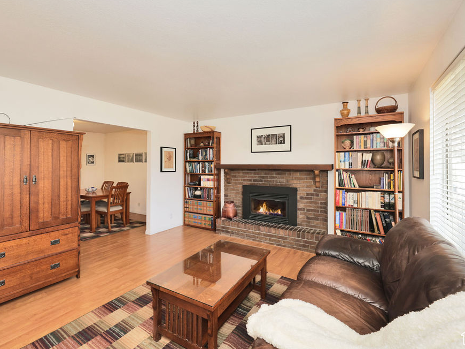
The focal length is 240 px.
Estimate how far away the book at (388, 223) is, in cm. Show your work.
Opposite edges: (383, 212), (386, 232)
Actual size ≈ 29.1 cm
Apparent size = sqrt((386 - 383)^2 + (232 - 212)^2) = 20 px
Depth = focal length * actual size / apparent size = 240 * 29.1 / 20 = 349.2 cm
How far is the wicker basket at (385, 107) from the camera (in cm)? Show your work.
Opposite edges: (375, 105), (398, 105)
Actual size ≈ 32.3 cm
Apparent size = 398 - 375 = 23 px
Depth = focal length * actual size / apparent size = 240 * 32.3 / 23 = 337.0 cm
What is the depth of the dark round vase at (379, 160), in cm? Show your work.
Opposite edges: (378, 151), (378, 168)
Actual size ≈ 24.4 cm
Apparent size = 168 - 151 = 17 px
Depth = focal length * actual size / apparent size = 240 * 24.4 / 17 = 344.5 cm
